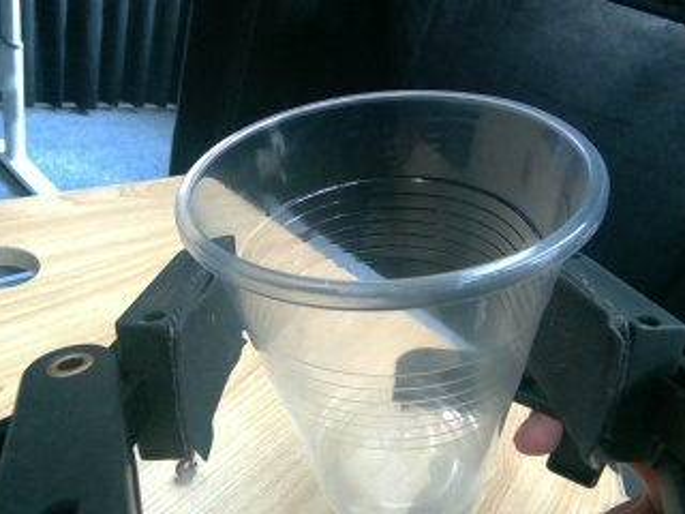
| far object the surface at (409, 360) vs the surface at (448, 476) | The surface at (448, 476) |
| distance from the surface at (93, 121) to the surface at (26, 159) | 58.7 cm |
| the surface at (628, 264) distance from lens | 96.4 cm |
